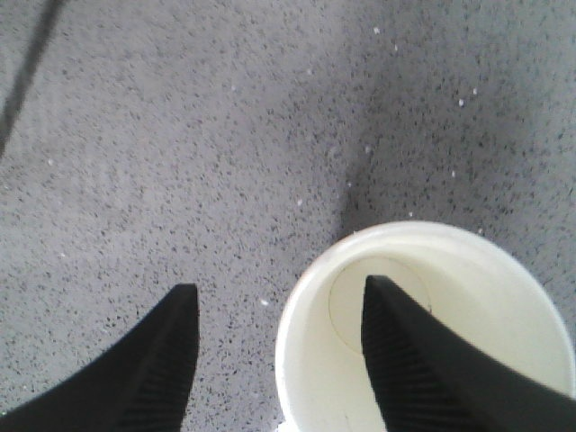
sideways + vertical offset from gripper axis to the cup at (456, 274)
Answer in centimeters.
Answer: right 7.3 centimeters; down 2.6 centimeters
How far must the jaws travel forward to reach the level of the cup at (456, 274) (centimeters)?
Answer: about 5.8 centimeters
